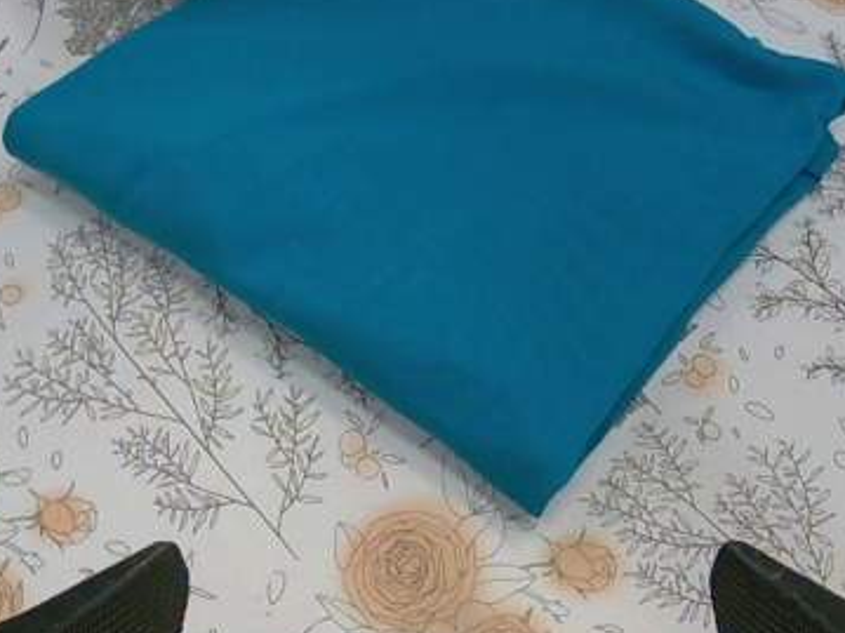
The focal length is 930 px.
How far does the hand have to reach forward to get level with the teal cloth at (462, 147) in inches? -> 7.9 inches
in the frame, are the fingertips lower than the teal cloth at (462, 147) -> yes
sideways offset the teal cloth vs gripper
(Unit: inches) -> 0.1 inches to the right
